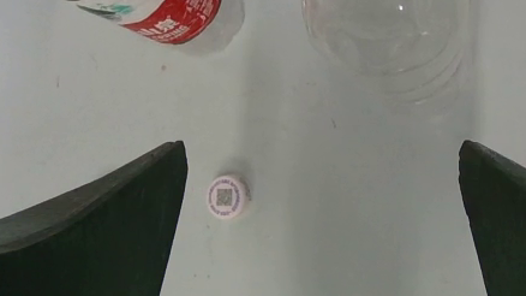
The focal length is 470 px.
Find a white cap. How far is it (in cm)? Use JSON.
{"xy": [227, 193], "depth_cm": 31.5}
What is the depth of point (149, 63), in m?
0.364
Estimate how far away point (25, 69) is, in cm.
40.3
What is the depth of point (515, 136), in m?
0.274
